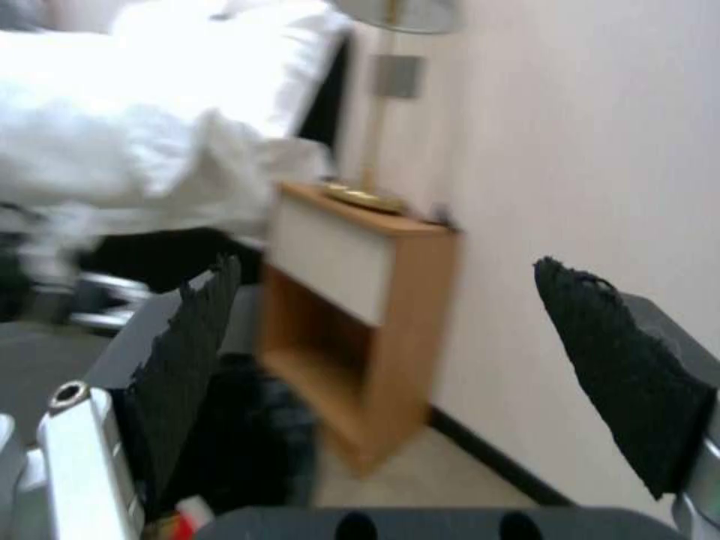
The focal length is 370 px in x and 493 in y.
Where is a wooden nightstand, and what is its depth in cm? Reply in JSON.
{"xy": [358, 280], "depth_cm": 77.1}
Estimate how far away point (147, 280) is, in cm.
82.5
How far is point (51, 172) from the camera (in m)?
0.602
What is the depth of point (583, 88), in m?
0.799
